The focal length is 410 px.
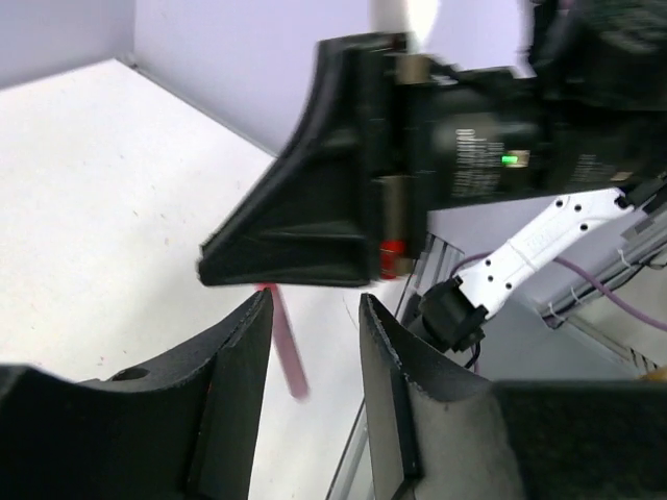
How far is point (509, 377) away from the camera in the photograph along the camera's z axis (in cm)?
66.7

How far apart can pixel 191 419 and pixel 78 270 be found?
1.656 feet

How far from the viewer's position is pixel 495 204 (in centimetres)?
74.9

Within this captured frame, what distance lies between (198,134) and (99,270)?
34.2 cm

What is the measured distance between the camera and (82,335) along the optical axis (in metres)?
0.439

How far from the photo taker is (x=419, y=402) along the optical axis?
0.154ft

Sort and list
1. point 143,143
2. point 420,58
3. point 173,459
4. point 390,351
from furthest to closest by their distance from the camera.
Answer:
point 143,143
point 420,58
point 390,351
point 173,459

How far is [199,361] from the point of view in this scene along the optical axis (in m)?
0.083

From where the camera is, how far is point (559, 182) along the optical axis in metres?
0.179

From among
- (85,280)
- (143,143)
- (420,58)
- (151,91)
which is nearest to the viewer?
(420,58)

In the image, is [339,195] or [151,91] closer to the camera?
[339,195]

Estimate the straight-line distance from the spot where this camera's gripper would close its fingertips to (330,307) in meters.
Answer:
0.464

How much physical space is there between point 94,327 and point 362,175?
1.357 ft

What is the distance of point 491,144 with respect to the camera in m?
0.164

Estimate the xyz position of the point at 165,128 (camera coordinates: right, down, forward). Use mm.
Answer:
(-294, -219, 714)

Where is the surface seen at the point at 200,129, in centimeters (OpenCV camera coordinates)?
(-24.3, -22.8, 75.3)

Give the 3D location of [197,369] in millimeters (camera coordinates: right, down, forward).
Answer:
(-26, 22, 78)

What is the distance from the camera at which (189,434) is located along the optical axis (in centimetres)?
6.4

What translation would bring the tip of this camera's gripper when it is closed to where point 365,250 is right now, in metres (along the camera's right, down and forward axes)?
(0.020, -0.019, 0.026)

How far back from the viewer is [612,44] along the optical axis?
0.137 m

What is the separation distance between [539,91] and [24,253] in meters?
0.542

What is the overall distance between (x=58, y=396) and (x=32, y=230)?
56.7cm

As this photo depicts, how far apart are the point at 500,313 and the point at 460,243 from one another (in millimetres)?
156

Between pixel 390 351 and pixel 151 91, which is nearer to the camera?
pixel 390 351

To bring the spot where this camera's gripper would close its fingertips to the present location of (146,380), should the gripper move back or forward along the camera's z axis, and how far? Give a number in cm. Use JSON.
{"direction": "back", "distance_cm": 8.1}

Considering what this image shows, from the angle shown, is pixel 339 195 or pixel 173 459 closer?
pixel 173 459

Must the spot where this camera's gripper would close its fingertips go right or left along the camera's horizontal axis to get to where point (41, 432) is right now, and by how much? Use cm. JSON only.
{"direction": "left", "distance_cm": 2.1}
